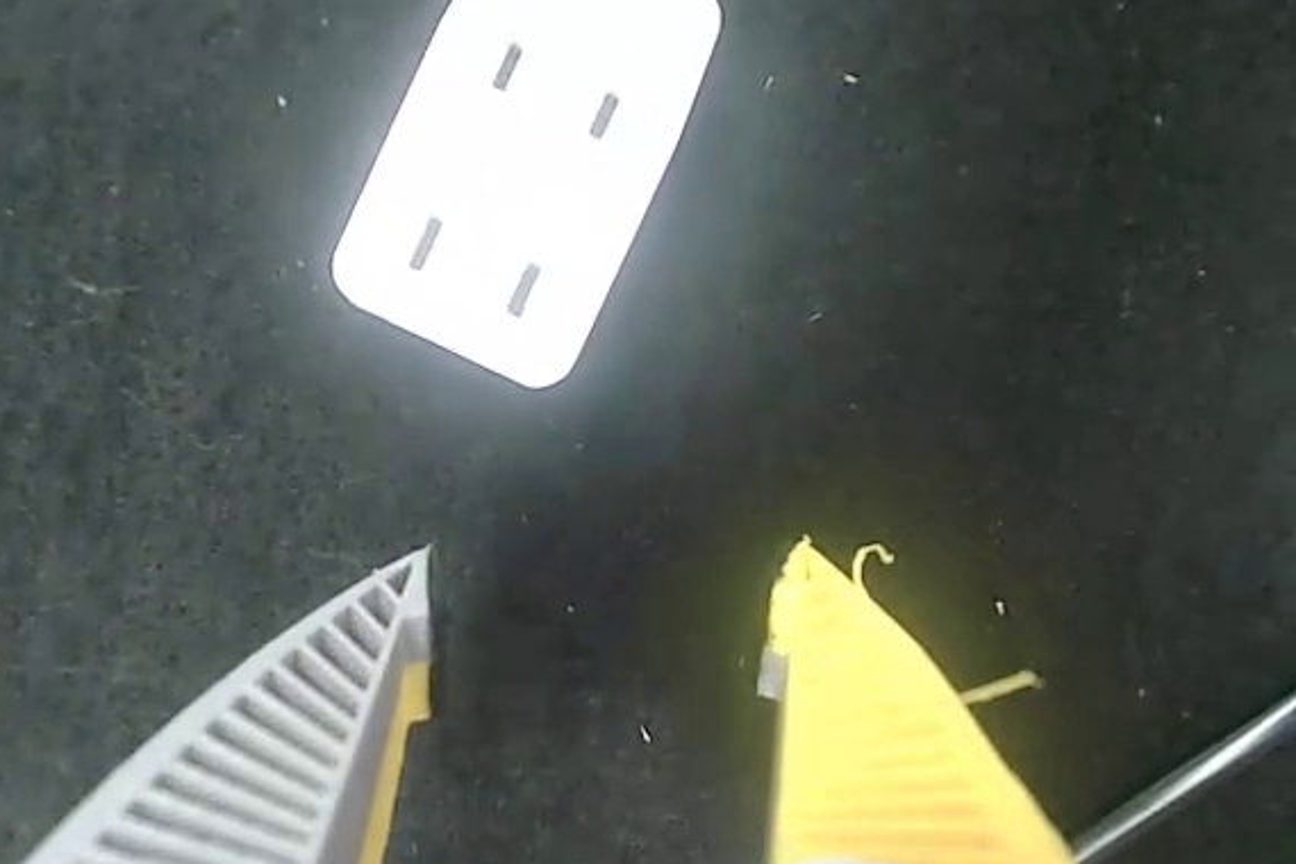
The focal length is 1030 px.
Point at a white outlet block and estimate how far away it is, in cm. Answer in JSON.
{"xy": [528, 146], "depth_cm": 11.2}
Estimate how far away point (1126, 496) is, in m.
0.141
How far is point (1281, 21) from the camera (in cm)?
13.5
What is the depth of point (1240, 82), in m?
0.136
